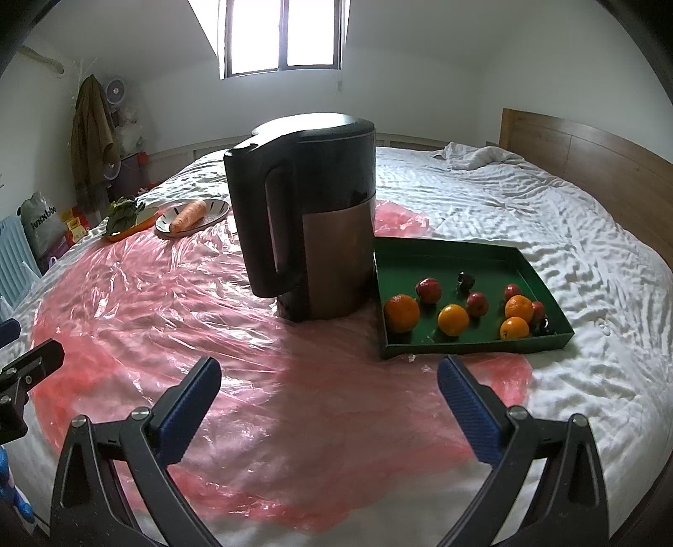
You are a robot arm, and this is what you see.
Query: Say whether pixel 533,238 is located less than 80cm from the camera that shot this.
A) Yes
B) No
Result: A
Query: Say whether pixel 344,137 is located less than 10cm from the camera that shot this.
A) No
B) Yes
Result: A
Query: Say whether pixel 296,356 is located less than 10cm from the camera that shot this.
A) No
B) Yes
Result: A
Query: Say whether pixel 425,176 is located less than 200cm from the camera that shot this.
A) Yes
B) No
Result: A
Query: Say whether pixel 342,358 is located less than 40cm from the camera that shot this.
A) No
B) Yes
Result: B
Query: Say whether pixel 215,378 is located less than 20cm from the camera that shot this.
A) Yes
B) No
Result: A
